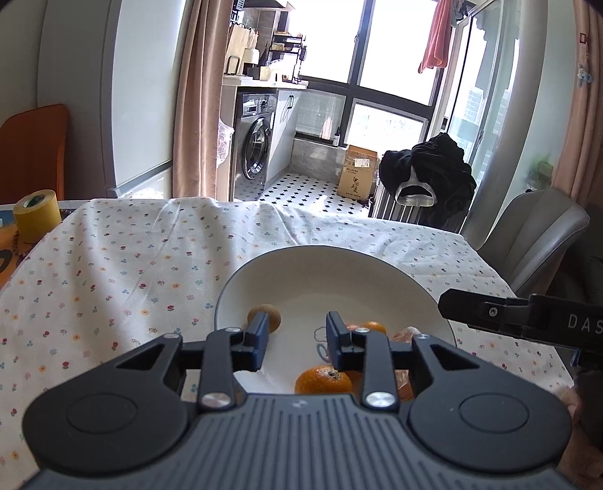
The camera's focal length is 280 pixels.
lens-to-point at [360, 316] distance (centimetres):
27
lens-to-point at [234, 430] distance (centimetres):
5
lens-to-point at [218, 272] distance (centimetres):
29
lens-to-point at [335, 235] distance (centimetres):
41
